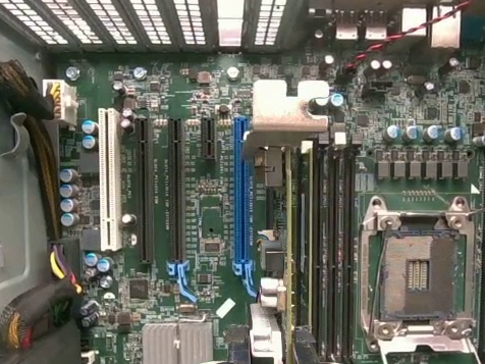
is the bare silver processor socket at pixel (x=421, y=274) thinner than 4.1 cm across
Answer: no
